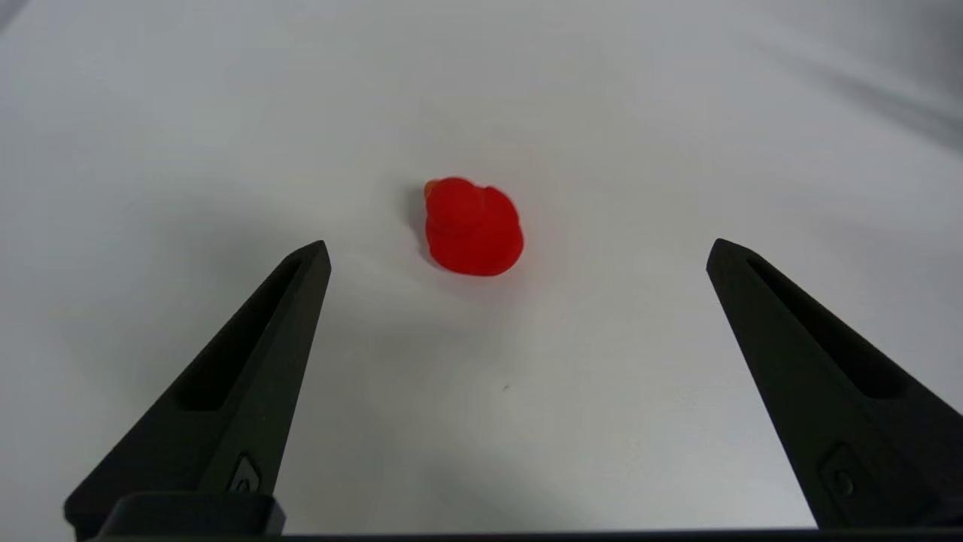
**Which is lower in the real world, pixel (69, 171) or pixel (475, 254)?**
pixel (69, 171)

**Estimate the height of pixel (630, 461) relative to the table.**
0.000 meters

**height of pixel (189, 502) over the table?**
0.182 meters

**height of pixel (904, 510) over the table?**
0.167 meters

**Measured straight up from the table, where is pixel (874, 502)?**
0.162 meters

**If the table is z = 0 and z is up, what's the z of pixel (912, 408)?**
0.163 meters

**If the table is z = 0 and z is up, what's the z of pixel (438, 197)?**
0.044 meters

